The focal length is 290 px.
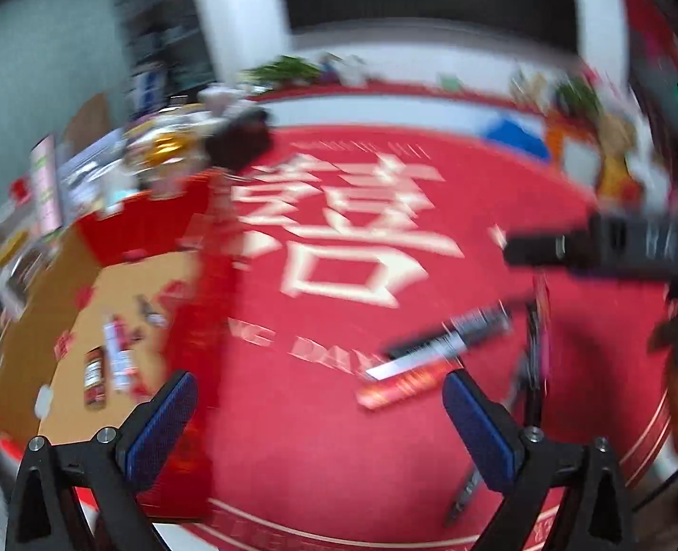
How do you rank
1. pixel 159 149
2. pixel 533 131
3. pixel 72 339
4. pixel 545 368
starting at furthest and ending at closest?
pixel 533 131 > pixel 159 149 > pixel 72 339 > pixel 545 368

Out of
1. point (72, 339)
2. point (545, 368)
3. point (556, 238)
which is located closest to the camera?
point (556, 238)

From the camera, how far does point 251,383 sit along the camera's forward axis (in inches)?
7.87

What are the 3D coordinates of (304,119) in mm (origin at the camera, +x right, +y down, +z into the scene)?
(-212, -1016, 1702)

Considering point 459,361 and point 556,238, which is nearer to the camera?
point 556,238

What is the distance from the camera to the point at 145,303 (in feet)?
0.87

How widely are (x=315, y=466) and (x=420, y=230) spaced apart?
24.5 cm

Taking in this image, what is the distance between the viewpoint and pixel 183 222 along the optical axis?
0.972 ft

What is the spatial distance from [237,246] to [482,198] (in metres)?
0.30

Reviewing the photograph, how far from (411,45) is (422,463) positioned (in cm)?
203.1

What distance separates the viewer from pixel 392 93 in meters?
1.42

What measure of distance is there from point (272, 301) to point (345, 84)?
70.48 inches

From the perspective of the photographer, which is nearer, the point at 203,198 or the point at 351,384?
the point at 351,384

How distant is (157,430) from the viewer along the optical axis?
6.7cm

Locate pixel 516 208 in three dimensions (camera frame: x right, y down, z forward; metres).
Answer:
(0.230, -0.088, 0.322)

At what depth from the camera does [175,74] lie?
65.27 inches

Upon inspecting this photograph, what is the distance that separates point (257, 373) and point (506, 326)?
0.651ft

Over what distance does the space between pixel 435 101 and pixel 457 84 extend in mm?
215

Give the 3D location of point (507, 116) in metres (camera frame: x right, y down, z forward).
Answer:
(0.871, -0.818, 1.154)

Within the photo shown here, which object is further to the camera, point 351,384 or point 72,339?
point 72,339

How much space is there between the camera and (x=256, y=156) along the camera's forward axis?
19.07 inches

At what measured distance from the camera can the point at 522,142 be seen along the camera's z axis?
116.3 centimetres

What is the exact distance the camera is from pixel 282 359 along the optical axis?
21.2cm
